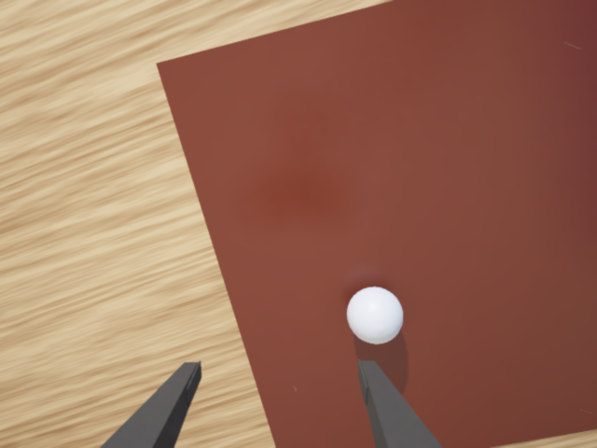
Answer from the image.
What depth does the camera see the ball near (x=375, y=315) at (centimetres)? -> 24.5 centimetres
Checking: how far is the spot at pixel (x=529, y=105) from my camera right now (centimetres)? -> 24.4 centimetres
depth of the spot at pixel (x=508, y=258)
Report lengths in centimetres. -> 27.3 centimetres
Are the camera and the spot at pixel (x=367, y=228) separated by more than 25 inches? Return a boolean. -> false
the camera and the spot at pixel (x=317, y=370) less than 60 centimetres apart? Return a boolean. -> true
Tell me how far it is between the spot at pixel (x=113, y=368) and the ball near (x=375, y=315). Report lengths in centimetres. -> 22.3 centimetres
